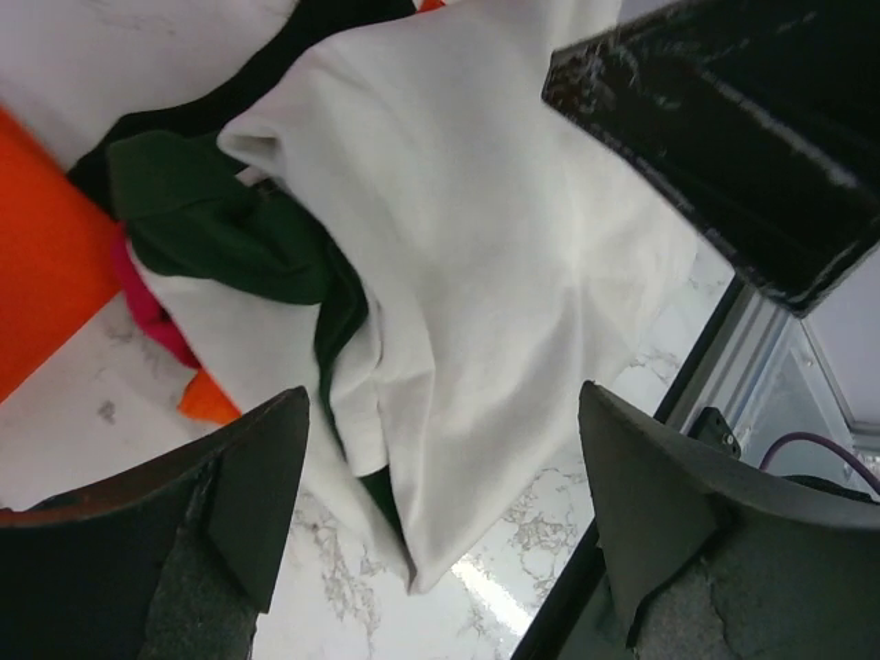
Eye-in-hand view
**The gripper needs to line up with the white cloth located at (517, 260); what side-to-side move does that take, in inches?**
It comes to 1.3 in right.

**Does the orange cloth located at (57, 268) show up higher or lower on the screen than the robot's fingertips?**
In the image, the orange cloth located at (57, 268) appears higher than the robot's fingertips.

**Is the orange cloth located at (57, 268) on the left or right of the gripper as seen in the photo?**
From what I can see, left.

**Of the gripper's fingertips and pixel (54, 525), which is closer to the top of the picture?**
The gripper's fingertips are nearer the top of the picture than pixel (54, 525).

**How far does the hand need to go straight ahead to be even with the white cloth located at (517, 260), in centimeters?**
About 10.1 cm, forward only.

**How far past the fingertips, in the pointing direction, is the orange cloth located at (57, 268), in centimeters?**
7.0 cm more.

